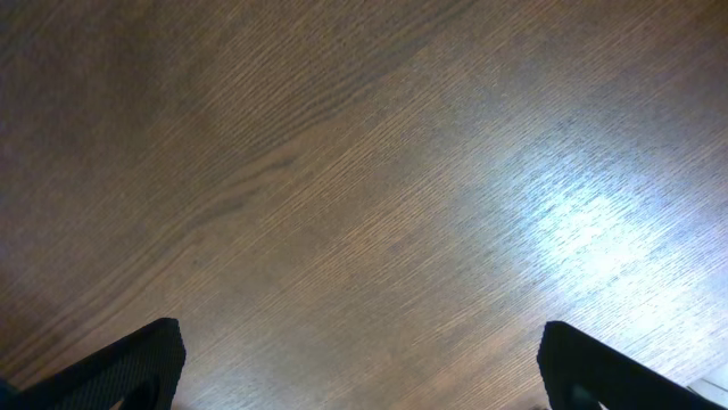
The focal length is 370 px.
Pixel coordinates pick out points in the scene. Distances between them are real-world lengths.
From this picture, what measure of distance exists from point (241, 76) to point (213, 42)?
0.091 feet

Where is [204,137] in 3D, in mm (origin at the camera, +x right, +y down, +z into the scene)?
(-111, -47, 262)

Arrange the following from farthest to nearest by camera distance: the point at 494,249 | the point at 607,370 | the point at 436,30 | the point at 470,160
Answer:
the point at 494,249 > the point at 470,160 > the point at 436,30 > the point at 607,370

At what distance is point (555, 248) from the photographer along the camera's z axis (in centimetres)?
29.1

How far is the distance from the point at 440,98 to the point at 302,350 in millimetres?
231

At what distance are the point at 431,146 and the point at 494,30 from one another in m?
0.09

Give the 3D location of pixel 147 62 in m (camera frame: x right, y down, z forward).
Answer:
(-0.144, -0.095, 0.247)

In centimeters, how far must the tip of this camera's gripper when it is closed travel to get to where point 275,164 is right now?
19.4

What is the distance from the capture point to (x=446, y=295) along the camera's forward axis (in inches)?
11.85

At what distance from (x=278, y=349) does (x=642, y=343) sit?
315 millimetres

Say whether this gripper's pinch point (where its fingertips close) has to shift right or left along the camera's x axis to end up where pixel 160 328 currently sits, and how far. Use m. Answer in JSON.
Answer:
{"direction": "left", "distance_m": 0.046}

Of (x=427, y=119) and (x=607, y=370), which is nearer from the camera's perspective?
(x=607, y=370)

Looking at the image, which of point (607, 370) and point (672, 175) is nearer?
point (607, 370)

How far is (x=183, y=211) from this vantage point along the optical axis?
27.7 cm

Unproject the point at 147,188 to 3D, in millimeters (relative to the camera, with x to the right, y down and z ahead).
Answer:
(-158, -11, 271)

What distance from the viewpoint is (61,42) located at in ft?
0.80

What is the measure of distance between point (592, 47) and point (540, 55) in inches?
1.39

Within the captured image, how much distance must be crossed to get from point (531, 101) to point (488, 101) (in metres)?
0.03

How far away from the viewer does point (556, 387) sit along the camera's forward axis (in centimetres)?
8.7

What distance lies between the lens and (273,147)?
265 mm

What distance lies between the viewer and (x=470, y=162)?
0.27 m

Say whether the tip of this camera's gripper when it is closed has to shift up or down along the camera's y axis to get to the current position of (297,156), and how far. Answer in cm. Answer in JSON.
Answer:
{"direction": "up", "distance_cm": 6.9}

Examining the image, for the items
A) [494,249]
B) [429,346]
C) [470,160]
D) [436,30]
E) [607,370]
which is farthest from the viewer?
[429,346]

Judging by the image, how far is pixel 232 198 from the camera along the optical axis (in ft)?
0.90

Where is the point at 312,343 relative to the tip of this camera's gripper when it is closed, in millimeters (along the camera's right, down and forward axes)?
(-41, 83, 216)

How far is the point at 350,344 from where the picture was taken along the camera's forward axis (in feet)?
1.02

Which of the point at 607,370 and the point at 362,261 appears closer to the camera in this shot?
the point at 607,370
